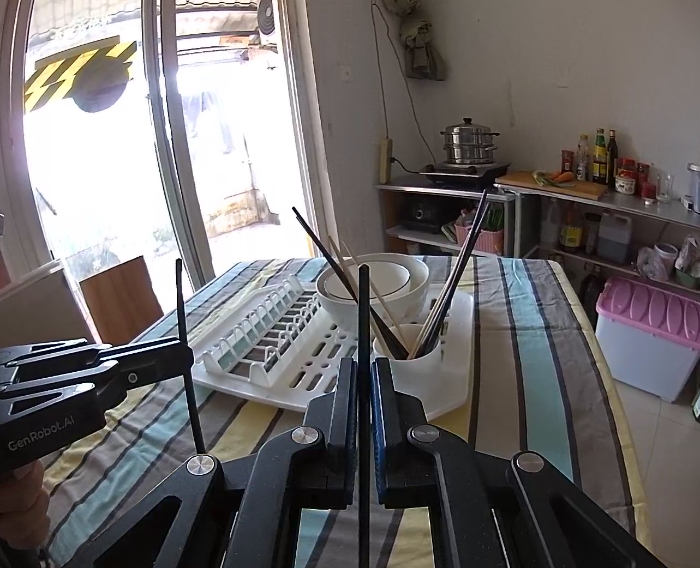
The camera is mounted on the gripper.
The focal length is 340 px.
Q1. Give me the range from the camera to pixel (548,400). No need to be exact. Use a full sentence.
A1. Pixel (548,400) appears at a camera distance of 0.30 m.

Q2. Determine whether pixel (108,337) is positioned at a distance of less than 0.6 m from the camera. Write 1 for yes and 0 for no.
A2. 0

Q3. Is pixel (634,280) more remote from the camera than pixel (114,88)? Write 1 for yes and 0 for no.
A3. 1

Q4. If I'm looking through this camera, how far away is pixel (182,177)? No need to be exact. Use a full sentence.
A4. From the viewpoint of this photo, pixel (182,177) is 1.17 m away.

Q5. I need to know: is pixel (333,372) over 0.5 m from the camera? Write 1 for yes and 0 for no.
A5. 0

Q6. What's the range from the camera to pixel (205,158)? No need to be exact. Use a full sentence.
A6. Pixel (205,158) lies at roughly 2.32 m from the camera.

